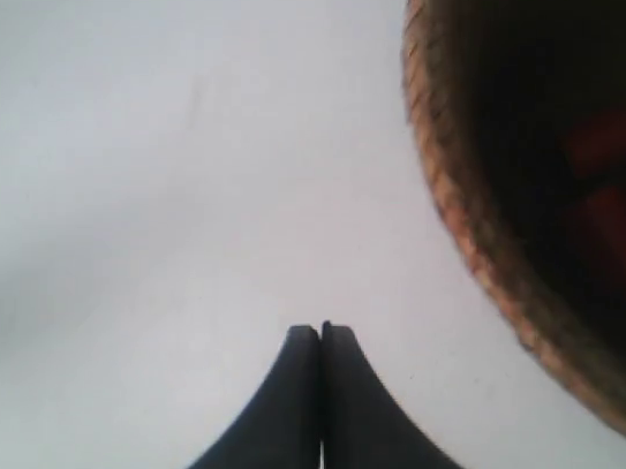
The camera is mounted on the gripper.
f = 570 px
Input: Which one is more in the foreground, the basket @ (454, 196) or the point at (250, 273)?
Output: The basket @ (454, 196) is nearer.
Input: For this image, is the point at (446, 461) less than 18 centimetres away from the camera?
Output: Yep.
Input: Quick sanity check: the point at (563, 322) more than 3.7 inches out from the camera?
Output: Yep.
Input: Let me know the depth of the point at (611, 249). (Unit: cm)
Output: Maybe 32.0 centimetres.
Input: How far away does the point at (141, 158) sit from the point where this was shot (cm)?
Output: Looks like 43.4 centimetres.
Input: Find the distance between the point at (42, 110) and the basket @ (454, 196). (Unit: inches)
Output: Roughly 15.9 inches in a straight line.
